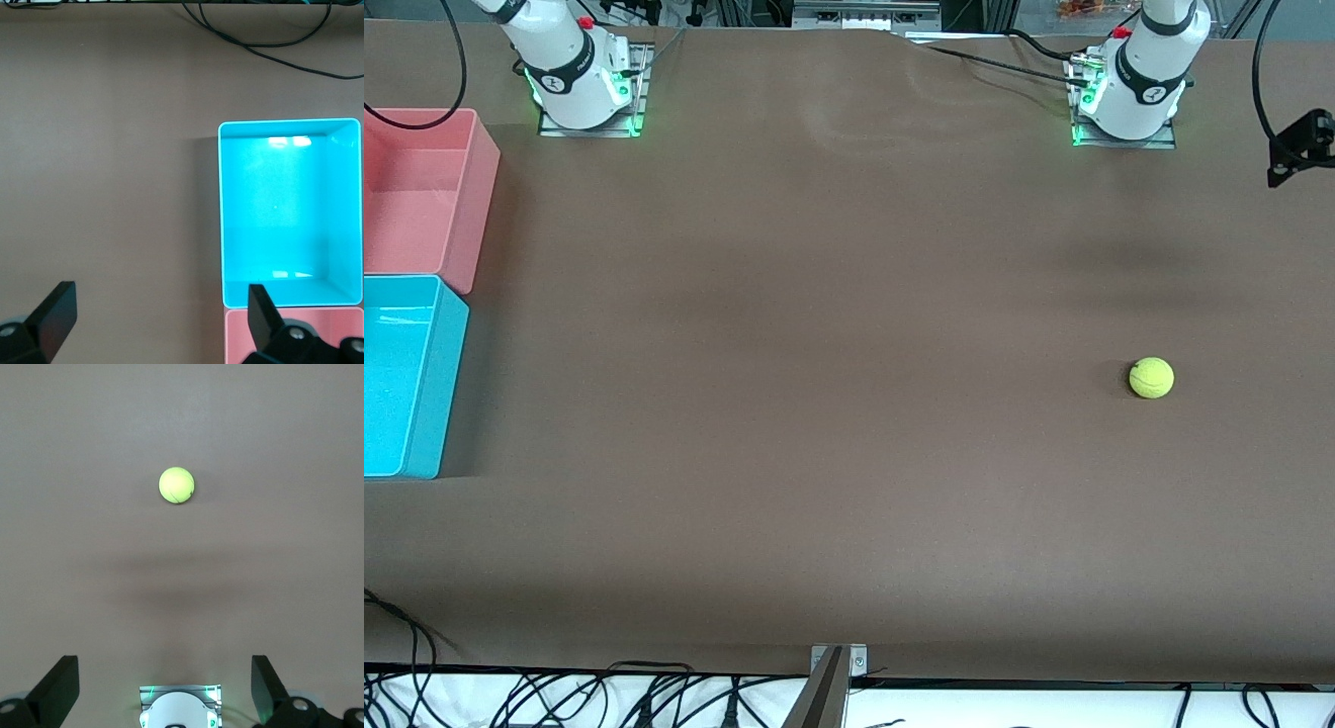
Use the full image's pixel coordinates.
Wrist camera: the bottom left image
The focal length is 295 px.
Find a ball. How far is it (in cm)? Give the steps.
Position in the image: (176, 486)
Endpoints: (176, 466), (176, 504)
Size in pixels = 504 - 466 = 38 px
Physical size ≈ 6.8 cm
Distance = focal length * physical size / size in pixels = 295 * 6.8 / 38 = 52.8 cm
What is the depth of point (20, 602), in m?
0.65
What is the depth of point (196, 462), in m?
0.57
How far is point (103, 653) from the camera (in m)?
0.68
